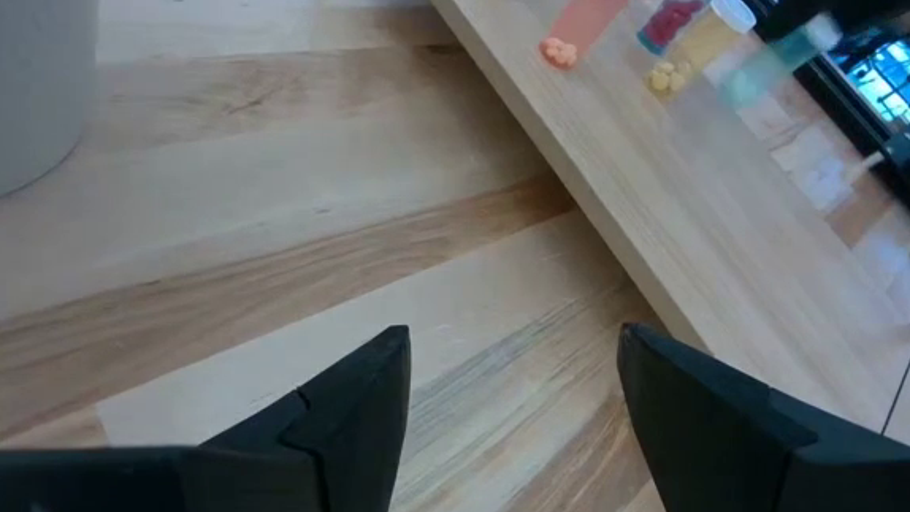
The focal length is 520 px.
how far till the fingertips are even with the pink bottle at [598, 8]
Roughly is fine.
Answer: It's 19 centimeters.
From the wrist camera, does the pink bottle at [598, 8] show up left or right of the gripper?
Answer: I'd say right.
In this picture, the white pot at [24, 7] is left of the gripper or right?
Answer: Hmm, left.
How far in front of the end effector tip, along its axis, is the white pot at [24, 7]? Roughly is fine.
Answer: Looks like 5 centimeters.
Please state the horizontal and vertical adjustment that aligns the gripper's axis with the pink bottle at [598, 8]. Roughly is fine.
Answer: Shift 6 centimeters right and 9 centimeters up.
